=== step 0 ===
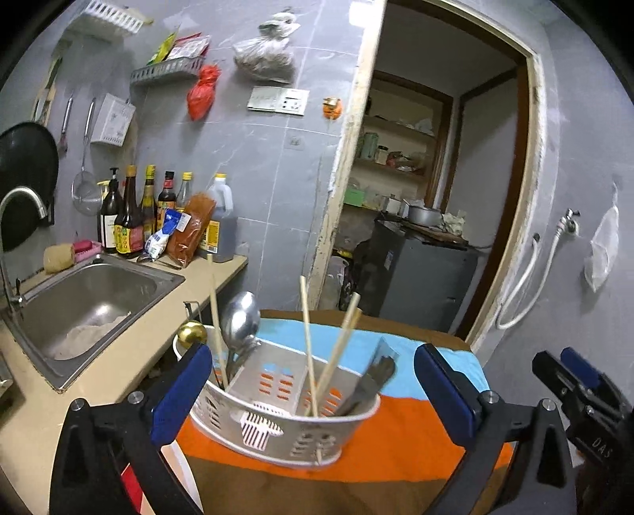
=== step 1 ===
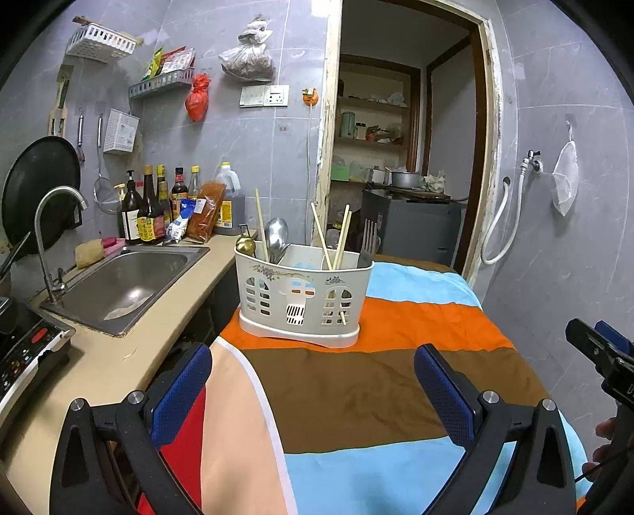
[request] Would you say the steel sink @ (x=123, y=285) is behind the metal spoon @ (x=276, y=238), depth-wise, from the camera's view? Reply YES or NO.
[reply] YES
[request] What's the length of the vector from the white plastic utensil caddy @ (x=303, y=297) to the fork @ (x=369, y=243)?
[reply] 112 millimetres
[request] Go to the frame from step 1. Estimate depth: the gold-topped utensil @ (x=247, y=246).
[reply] 333 millimetres
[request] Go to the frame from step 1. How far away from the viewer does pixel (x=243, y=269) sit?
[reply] 317 millimetres
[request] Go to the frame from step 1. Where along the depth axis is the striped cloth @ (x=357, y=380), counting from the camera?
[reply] 287 millimetres
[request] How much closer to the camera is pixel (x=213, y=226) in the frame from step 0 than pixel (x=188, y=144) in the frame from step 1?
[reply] 111 millimetres
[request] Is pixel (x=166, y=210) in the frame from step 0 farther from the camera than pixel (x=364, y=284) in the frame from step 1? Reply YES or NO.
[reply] YES
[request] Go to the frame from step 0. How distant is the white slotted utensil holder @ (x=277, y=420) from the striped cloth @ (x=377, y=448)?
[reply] 180 millimetres
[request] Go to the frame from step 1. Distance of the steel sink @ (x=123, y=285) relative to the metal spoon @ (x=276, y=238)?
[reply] 631 millimetres
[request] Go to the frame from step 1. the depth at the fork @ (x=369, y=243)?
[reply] 316 millimetres
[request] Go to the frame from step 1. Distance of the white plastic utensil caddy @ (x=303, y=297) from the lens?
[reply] 311 millimetres
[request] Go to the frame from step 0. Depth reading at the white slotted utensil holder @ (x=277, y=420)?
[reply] 162 millimetres
